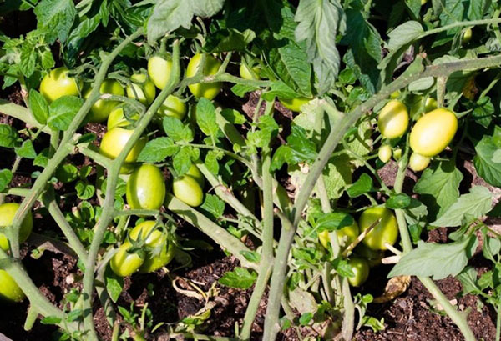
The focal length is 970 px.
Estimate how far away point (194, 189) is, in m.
1.169
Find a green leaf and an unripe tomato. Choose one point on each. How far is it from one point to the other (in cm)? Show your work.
Green leaf: at (436, 259), depth ≈ 106.4 cm
Unripe tomato: at (154, 245), depth ≈ 110.3 cm
Difference across the image ≈ 31.4 cm
Depth difference = 110.3 − 106.4 = 3.9 cm
Straight-line distance = √(difference across the image² + depth difference²) = √(31.4² + 3.9²) = 31.6 cm
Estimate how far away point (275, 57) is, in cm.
110.2
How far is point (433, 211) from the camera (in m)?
1.224
